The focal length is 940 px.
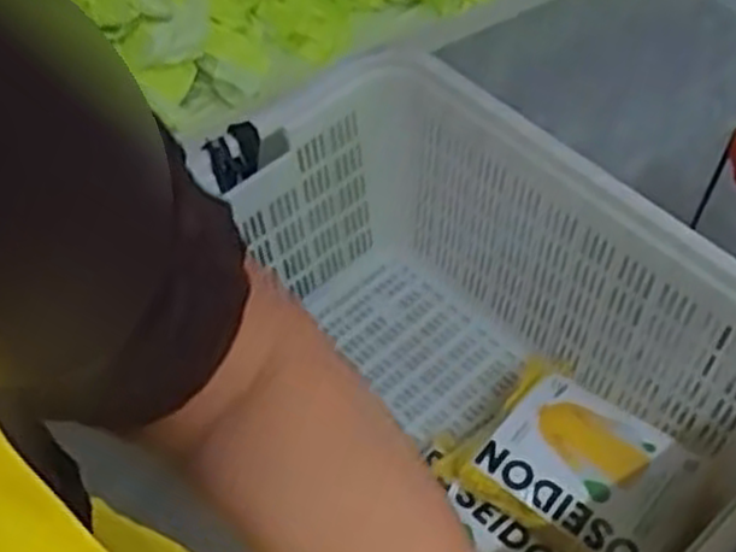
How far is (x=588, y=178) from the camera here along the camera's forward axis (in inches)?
47.02

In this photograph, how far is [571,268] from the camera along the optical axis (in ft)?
4.29

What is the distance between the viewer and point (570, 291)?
1.34 metres

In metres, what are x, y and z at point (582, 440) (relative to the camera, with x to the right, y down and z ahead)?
(0.289, 0.221, 1.245)

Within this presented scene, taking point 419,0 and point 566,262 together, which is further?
point 419,0

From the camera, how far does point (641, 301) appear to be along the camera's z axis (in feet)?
4.08

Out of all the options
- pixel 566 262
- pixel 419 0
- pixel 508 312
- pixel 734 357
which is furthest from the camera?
pixel 419 0

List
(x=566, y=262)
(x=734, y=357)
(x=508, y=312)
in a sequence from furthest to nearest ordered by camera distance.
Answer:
(x=508, y=312) → (x=566, y=262) → (x=734, y=357)

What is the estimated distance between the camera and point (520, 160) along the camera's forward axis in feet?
4.17

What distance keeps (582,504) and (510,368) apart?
0.32 meters

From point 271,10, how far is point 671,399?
42.10 inches

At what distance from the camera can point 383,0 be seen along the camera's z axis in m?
1.90

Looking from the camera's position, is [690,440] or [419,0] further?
[419,0]

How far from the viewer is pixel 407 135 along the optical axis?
1.39 meters

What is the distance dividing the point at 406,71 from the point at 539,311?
0.40 m

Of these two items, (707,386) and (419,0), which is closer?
(707,386)

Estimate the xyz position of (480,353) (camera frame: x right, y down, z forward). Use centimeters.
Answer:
(18.1, 12.6, 150.2)

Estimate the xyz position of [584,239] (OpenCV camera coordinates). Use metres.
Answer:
(0.292, -0.049, 1.260)

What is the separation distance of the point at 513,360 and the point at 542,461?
0.26 metres

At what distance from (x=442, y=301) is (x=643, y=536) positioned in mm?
516

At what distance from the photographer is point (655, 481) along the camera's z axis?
1.20 metres

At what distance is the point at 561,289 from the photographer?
4.432 feet

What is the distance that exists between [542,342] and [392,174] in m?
0.35
